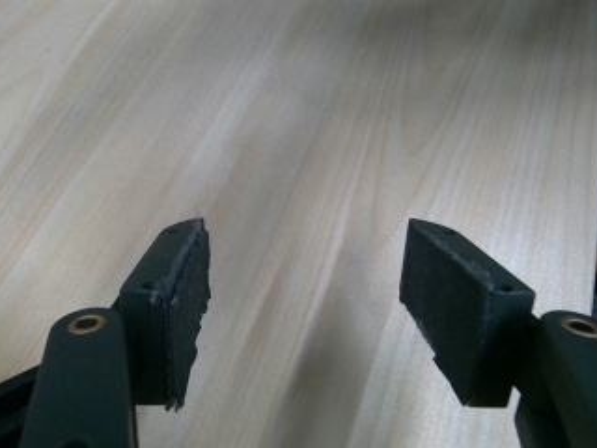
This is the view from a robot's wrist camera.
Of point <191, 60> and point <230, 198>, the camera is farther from point <191, 60>.
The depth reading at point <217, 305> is 5.3 in.
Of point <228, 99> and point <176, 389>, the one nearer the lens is point <176, 389>.
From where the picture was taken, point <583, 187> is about 6.1 in away.
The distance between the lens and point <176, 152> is 6.3 in.
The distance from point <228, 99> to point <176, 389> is 5.0 in.
